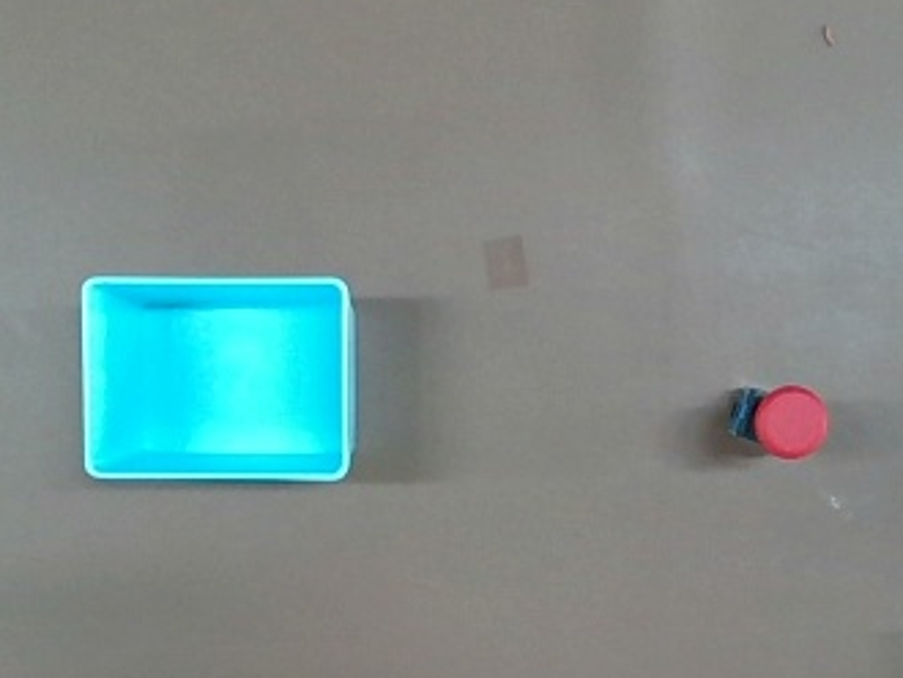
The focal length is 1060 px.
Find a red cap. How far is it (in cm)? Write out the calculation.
Pixel: (789, 422)
Opposite edges: (753, 422), (827, 422)
Size in pixels = 827 - 753 = 74 px
True size ~ 3.9 cm
Depth = focal length * true size / size in pixels = 1060 * 3.9 / 74 = 55.9 cm
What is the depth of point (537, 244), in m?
0.628
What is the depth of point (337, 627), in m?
0.648
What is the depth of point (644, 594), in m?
0.643
